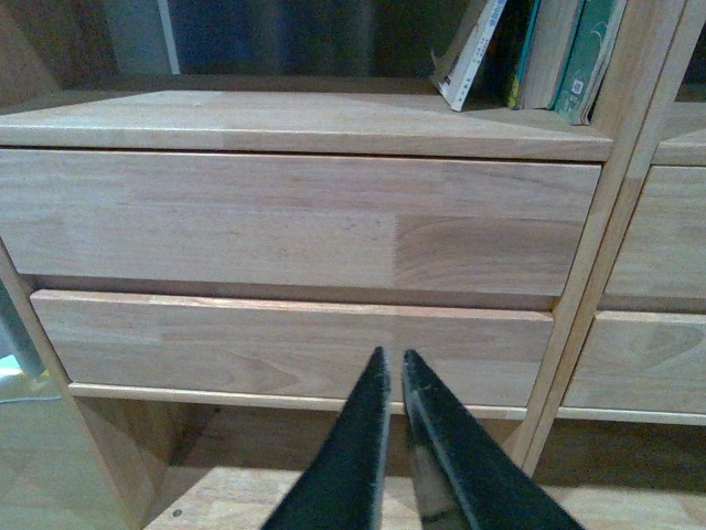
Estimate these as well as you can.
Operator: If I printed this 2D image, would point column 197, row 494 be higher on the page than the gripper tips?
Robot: no
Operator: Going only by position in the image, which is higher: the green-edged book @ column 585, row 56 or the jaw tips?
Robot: the green-edged book @ column 585, row 56
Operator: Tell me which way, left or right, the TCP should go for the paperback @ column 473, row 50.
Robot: right
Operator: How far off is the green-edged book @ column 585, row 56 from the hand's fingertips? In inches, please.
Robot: about 15.7 inches
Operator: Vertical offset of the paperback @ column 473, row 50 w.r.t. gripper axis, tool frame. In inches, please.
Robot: 1.7 inches up
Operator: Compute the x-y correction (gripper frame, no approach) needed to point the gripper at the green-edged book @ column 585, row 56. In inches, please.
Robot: 7.7 inches right, then 1.6 inches up
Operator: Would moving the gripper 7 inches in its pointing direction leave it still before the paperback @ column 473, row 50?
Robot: yes
